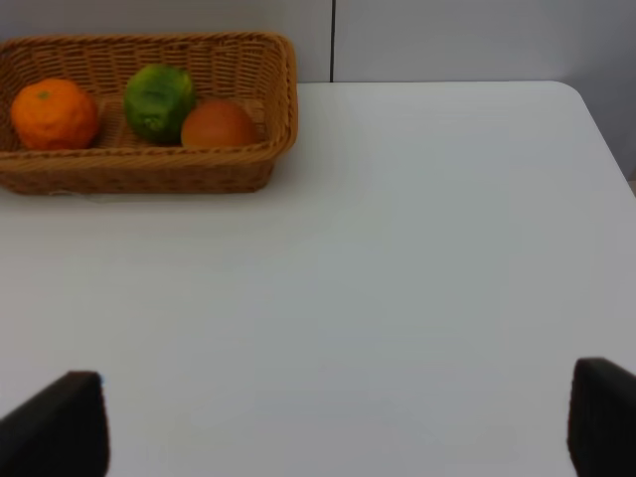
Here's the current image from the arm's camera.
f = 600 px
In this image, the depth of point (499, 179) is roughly 57.4 cm.
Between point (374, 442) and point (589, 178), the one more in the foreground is point (374, 442).
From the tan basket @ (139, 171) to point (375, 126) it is 25.2 cm.
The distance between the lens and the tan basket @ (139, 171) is 51.5 cm.
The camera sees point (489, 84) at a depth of 68.9 cm.
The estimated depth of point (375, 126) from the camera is 63.4 cm.
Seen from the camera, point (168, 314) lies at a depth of 46.3 cm.
